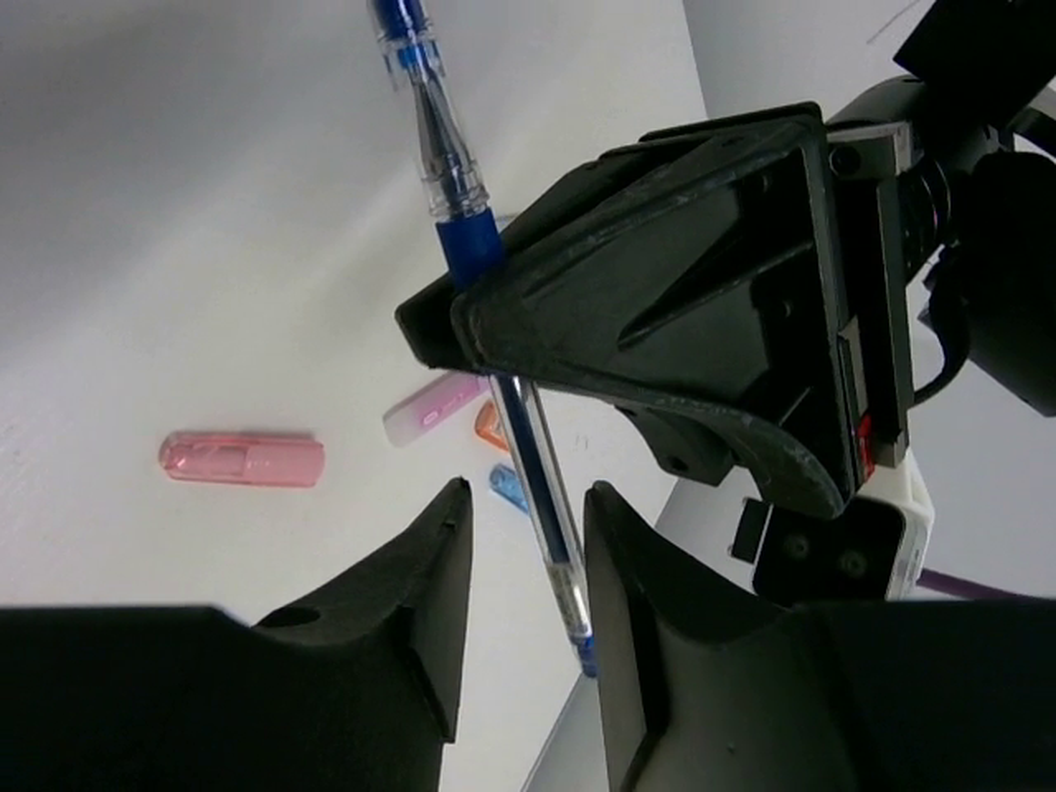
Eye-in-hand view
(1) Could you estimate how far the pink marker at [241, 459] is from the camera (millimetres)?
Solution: Roughly 330 millimetres.
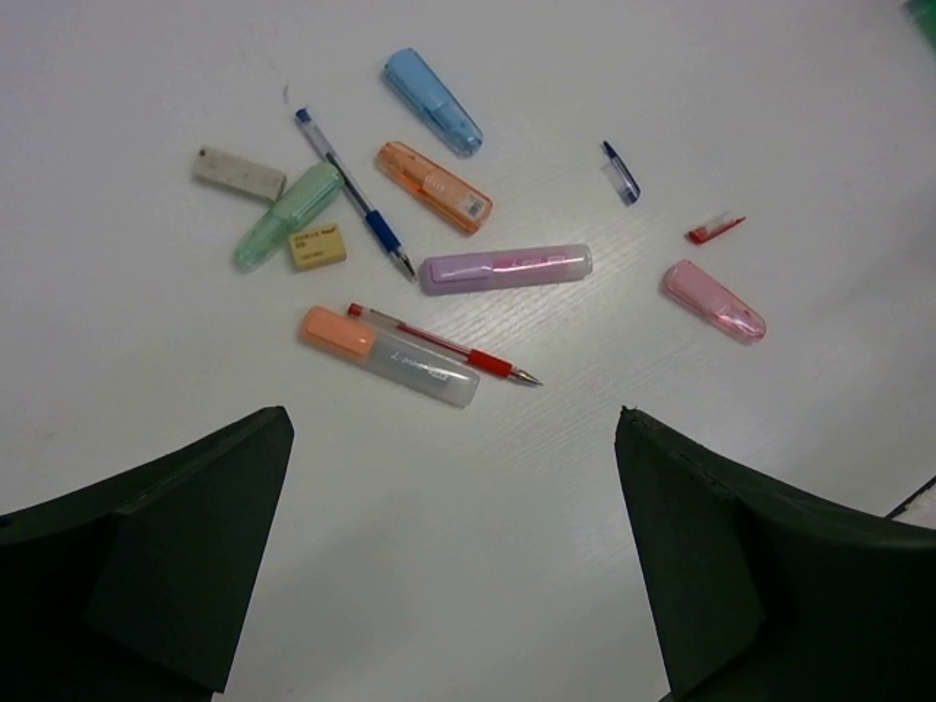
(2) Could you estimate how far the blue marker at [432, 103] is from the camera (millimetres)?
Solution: Roughly 390 millimetres.
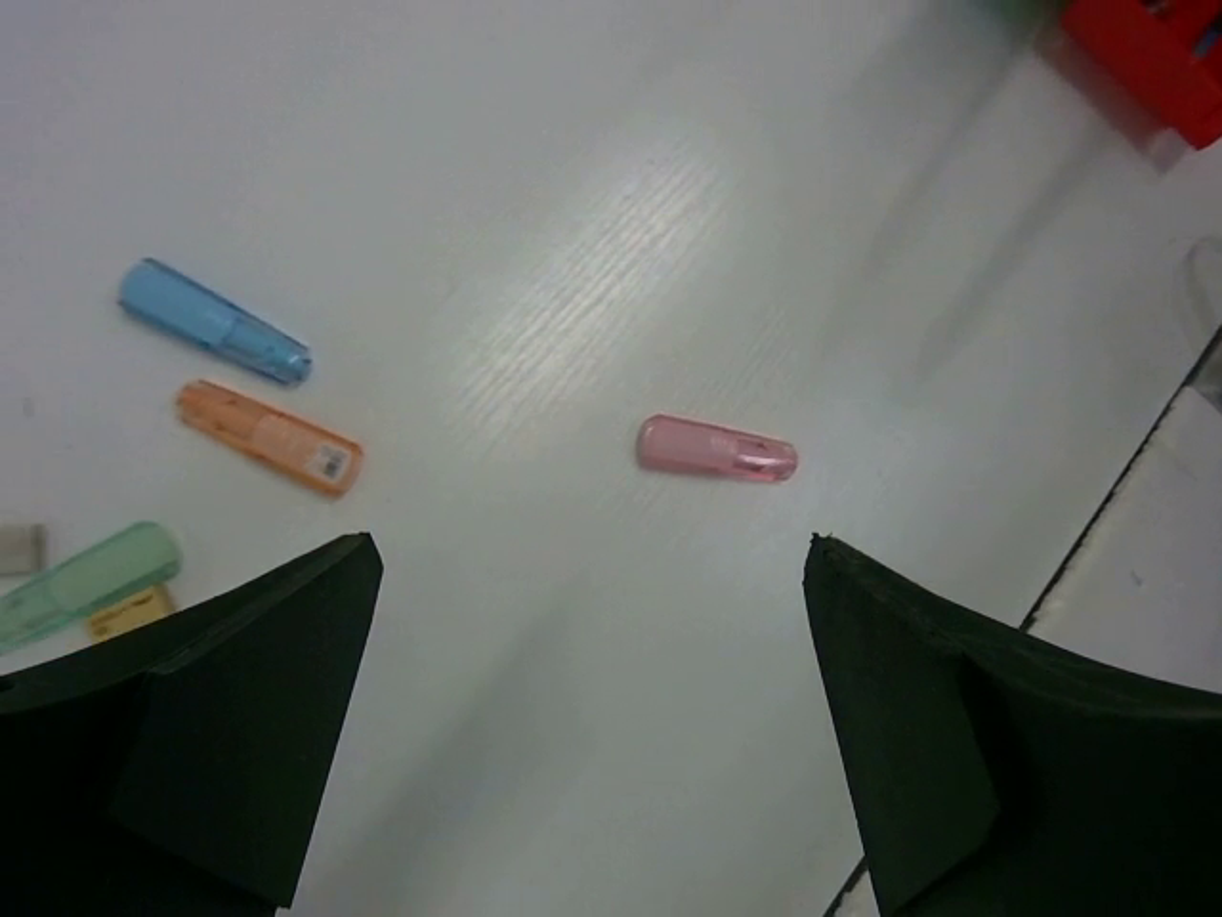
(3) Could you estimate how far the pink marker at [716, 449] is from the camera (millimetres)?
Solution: Roughly 387 millimetres.
